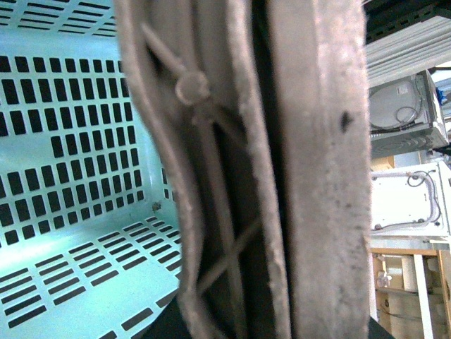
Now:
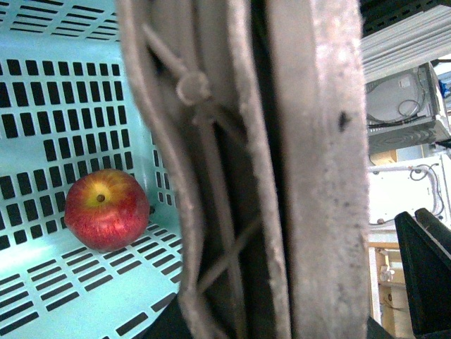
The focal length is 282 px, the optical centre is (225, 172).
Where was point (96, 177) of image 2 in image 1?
moved
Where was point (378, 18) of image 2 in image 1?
[377, 27]
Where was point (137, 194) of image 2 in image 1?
moved
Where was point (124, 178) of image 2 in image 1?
moved
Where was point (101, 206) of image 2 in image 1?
moved
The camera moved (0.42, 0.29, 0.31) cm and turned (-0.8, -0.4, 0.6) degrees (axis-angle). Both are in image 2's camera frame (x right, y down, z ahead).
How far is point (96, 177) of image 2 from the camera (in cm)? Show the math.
In image 1: it moved, so can't triangulate
Estimated depth ≈ 25.9 cm
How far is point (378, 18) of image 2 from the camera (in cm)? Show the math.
In image 1: (377, 27)
Lens distortion: small
Without the rotation = (377, 27) rotated by (0.8, 0.4, -0.6) degrees = (379, 20)
Parallax in y = 20 - 18 = 2 px, too small to triangulate
Estimated depth ≈ 62.3 cm
